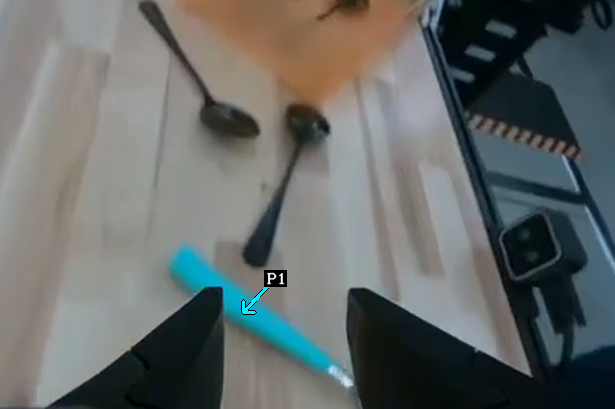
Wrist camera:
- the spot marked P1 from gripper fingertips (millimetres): 180
